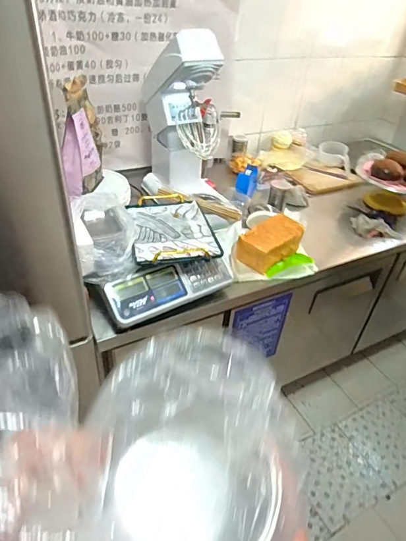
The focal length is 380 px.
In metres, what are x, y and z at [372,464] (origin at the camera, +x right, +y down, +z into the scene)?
(0.646, 0.741, 1.461)

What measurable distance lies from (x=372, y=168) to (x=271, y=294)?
26.14 inches

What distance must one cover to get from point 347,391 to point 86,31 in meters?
1.68

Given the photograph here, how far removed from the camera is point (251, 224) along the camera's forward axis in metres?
1.17

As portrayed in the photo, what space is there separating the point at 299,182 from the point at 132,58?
759 mm

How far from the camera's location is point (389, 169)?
136.0 centimetres

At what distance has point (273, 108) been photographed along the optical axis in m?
1.69

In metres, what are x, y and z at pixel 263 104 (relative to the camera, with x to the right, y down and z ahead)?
(0.262, -0.711, 1.647)

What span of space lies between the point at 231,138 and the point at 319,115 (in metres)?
0.52

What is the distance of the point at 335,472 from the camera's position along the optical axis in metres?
1.42

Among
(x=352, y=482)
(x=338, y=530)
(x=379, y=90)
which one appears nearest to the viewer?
(x=338, y=530)

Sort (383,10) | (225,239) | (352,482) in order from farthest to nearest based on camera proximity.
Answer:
(383,10), (352,482), (225,239)

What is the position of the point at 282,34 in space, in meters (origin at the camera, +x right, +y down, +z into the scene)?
(0.331, -0.986, 1.602)

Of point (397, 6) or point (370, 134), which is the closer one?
point (397, 6)

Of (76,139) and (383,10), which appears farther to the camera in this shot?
(383,10)

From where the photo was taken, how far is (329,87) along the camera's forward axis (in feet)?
5.84

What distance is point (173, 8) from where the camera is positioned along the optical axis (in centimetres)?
127.3

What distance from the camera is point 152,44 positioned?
1.30 meters

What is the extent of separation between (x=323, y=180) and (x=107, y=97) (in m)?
0.88

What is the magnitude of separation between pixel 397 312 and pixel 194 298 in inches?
51.21

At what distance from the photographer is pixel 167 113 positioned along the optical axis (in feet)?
4.02

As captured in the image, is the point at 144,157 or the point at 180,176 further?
the point at 144,157

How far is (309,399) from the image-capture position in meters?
1.67
